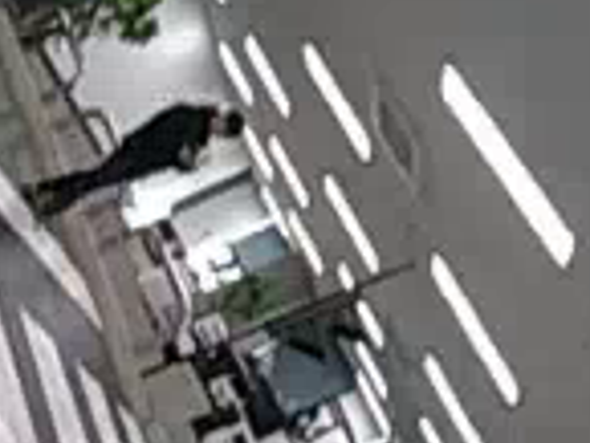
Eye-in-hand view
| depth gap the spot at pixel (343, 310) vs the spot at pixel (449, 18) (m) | 2.61 |
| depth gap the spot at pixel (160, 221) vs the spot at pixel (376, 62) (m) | 3.35 |
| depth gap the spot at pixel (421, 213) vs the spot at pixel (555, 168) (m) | 2.70 |
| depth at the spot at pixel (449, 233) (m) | 6.72 |
